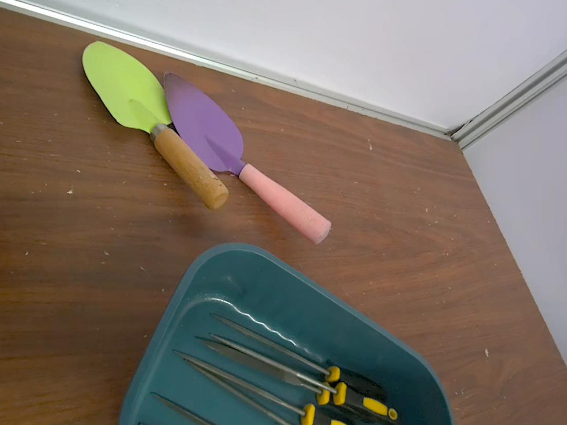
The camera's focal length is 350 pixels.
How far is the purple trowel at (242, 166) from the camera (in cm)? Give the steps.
Physical span ≈ 20.8 cm
Edge pixels: (164, 84), (316, 243)
Span in pixels = sqrt((316 - 164)^2 + (243 - 84)^2) = 220 px
Depth = focal length * physical span / span in pixels = 350 * 20.8 / 220 = 33.1 cm
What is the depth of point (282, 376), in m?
0.287
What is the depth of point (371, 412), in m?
0.289
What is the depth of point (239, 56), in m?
0.434
